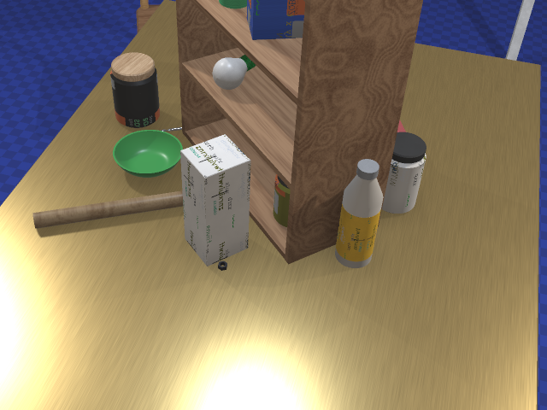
The distance separating the bulb at x=232, y=72 and the jar at x=404, y=173 is roughly 31.1 cm.
The depth of the jar at x=404, y=173 is 116.1 cm.
Looking through the camera, the hammer at x=108, y=209 is about 117.4 cm away.
